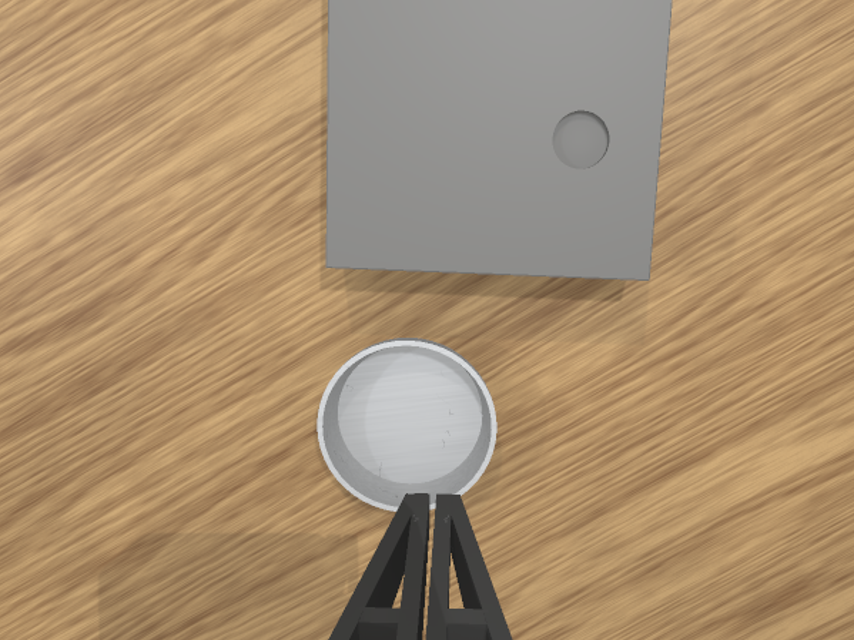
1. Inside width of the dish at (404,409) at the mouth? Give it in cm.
6.1
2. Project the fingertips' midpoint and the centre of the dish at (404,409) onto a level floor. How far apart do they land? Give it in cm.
4.3
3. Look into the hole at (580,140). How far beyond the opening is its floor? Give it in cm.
0.3
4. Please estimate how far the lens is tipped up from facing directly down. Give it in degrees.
11
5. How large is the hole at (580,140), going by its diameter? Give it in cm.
1.8
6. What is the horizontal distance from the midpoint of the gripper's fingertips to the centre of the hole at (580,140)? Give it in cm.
7.4
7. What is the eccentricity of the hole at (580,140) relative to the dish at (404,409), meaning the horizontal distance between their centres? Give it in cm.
11.7
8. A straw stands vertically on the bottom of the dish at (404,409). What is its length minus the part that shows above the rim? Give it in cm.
1.6
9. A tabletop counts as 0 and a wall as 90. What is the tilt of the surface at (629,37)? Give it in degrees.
0
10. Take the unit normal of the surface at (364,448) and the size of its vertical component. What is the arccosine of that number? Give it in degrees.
0
